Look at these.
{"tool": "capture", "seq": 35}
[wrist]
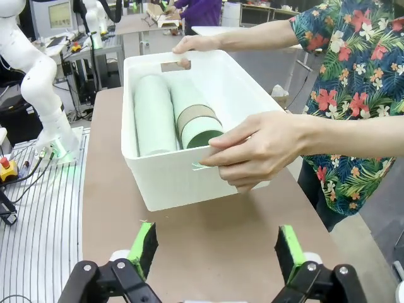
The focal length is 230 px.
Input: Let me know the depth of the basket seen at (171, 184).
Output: 373 mm
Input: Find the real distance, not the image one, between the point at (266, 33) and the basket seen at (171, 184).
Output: 518 mm
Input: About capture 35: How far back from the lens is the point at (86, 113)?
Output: 2348 mm
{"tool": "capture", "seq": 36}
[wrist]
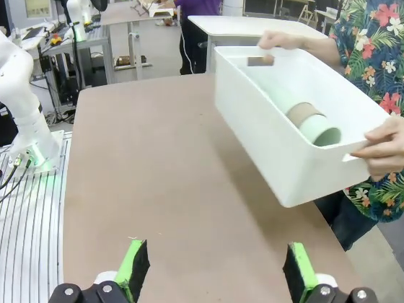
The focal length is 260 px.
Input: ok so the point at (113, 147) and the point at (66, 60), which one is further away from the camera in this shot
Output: The point at (66, 60)
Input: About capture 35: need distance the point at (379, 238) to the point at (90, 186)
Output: 2081 mm
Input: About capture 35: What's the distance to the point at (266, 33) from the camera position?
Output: 575 mm
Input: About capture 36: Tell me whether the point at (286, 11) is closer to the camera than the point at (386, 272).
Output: Nope
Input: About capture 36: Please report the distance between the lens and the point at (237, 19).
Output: 2146 mm
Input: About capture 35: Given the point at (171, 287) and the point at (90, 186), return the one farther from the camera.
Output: The point at (90, 186)
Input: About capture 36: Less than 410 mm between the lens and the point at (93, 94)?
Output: Nope
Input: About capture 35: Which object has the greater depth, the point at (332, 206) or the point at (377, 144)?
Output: The point at (332, 206)
